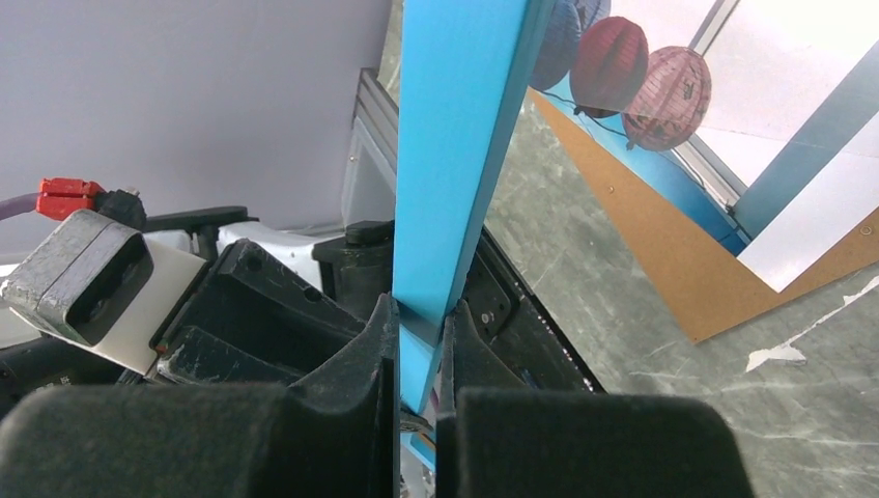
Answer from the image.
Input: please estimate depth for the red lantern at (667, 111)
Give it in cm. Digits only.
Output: 26.7
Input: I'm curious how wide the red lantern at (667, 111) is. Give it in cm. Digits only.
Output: 4.2
